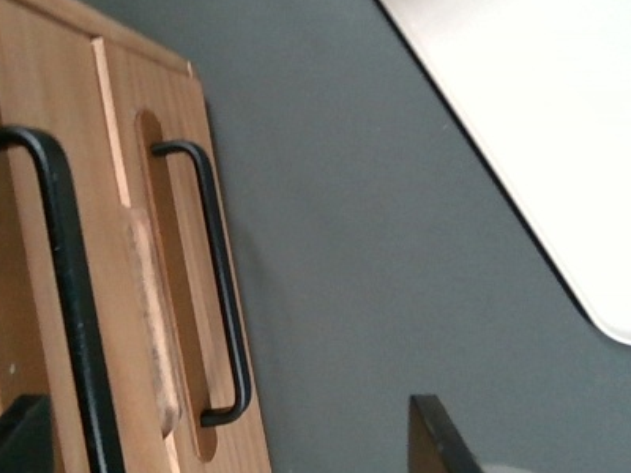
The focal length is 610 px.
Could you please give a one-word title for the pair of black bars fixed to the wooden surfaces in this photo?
Handles
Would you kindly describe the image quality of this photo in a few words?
Slightly soft and grainy, with an overexposed white area.
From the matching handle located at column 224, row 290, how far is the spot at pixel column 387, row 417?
~19.5 centimetres
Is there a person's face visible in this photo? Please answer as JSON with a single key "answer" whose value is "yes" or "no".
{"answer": "no"}
